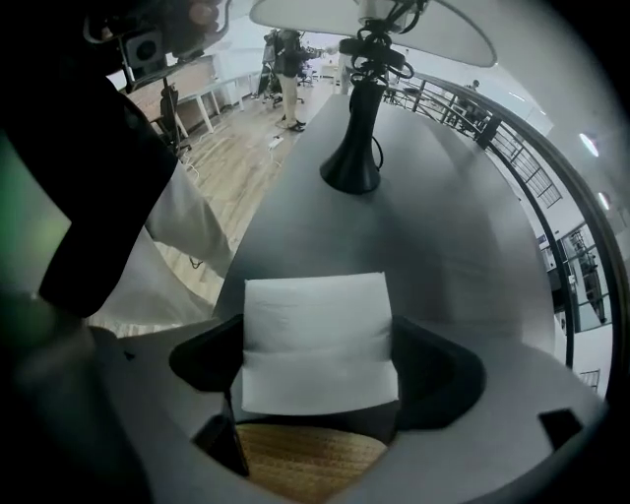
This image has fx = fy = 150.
Where in the image do you see a white packet, and how far from the camera (in cm)?
(316, 339), 8 cm
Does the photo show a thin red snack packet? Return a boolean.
false
how far away is the spot at (338, 355) from the camera in this shot
Give it in cm. Roughly is fine.
8 cm
